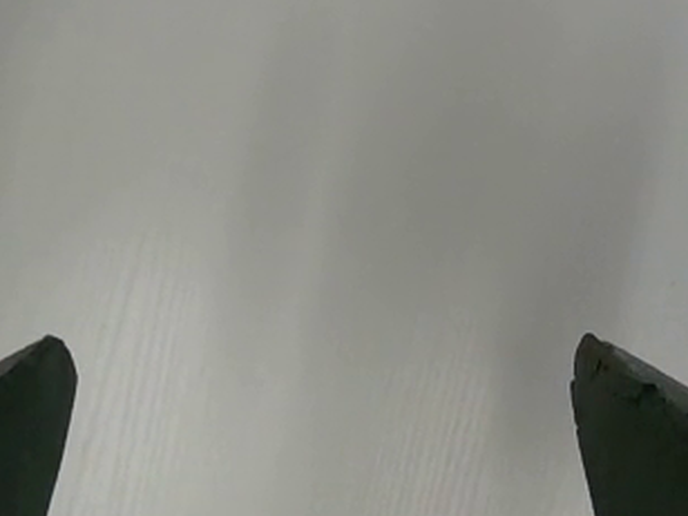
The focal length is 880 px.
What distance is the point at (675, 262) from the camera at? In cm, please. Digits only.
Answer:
31.0
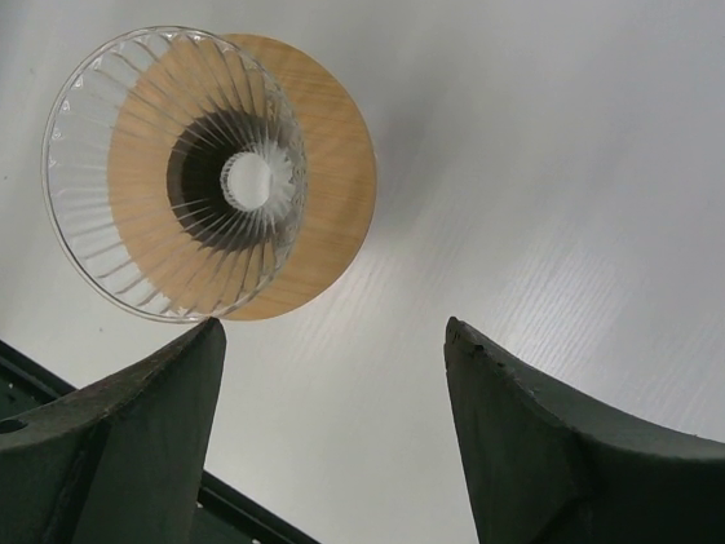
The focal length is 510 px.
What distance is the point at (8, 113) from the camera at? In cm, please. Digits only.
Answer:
38.6
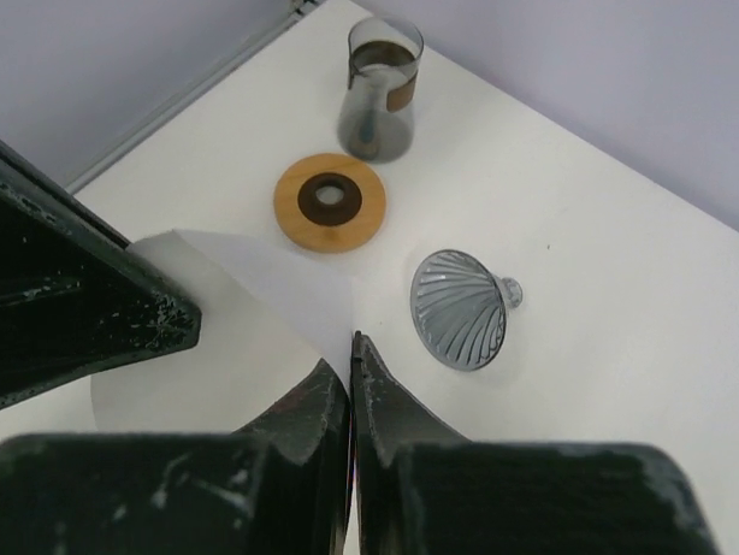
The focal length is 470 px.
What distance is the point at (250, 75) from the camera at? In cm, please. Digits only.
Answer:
58.5
